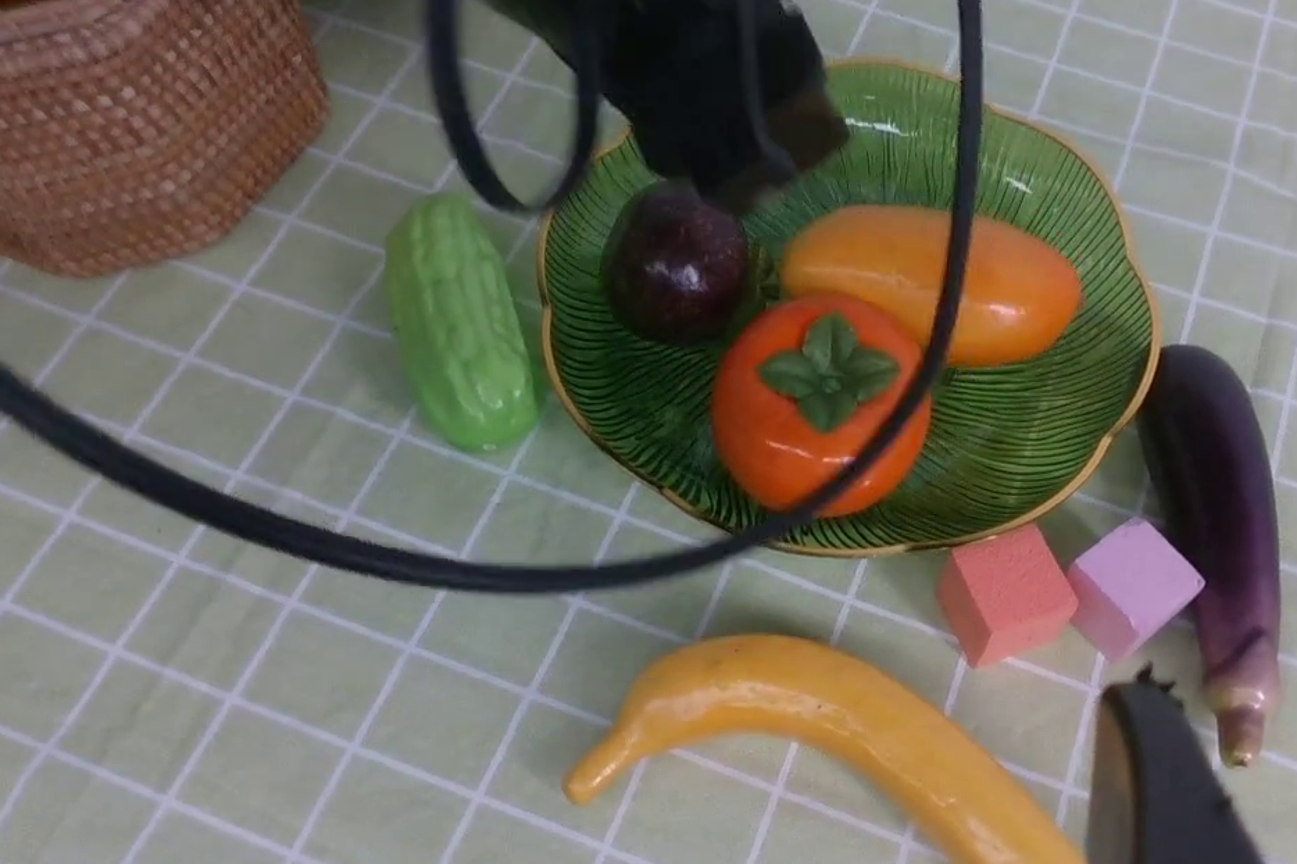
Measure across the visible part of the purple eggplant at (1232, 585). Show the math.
Physical size ≈ 15.5 cm
Edges: (1182, 345), (1263, 728)
Size in pixels = √((1263 - 1182)² + (728 - 345)²) = 391 px
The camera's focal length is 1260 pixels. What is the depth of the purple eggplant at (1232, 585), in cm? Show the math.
Depth = focal length · physical size / size in pixels = 1260 · 15.5 / 391 = 49.9 cm
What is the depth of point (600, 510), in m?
0.497
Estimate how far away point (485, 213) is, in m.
0.569
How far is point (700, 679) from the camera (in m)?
0.431
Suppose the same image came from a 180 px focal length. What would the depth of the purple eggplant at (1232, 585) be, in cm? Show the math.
Depth = focal length · physical size / size in pixels = 180 · 15.5 / 391 = 7.1 cm
